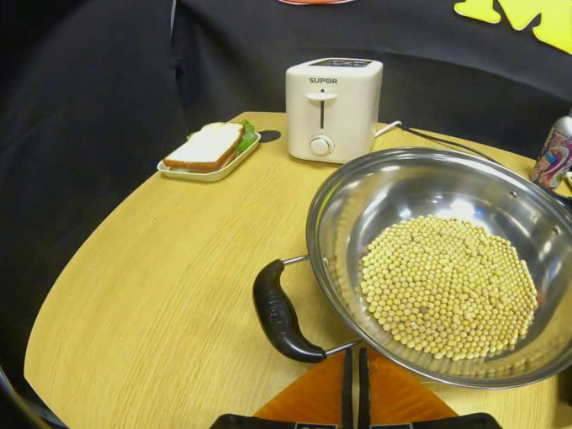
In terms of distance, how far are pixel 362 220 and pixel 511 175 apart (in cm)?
17.1

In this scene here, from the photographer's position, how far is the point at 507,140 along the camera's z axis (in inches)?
18.52

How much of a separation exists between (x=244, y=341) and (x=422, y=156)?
0.829 feet

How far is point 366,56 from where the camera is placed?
489 millimetres

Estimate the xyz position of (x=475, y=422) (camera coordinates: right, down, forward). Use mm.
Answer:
(53, 76, 44)

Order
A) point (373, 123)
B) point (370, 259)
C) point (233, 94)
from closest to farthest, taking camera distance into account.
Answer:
point (370, 259) → point (373, 123) → point (233, 94)

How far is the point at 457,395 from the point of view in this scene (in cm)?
11.6

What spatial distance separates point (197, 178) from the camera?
1.208ft

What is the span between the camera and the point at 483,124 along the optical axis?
0.48 metres

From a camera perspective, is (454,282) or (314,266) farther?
(454,282)

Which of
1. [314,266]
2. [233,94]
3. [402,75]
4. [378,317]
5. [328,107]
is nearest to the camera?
[314,266]

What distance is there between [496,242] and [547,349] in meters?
0.14

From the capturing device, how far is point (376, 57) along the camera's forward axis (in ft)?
1.58

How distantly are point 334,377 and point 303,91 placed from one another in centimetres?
32.6

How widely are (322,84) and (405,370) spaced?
0.33m

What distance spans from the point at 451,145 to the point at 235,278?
43.9 centimetres

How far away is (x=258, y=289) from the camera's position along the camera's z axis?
0.503 ft

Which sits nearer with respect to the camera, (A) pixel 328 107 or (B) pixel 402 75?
(A) pixel 328 107

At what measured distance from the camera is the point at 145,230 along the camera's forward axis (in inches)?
12.03

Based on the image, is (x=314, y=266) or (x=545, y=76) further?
(x=545, y=76)

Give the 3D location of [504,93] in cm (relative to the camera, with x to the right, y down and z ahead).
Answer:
(46.1, -34.4, 40.7)

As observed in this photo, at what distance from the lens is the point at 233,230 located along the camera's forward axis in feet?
0.94

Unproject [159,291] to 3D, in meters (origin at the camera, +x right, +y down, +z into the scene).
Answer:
(-0.128, 0.077, 0.232)
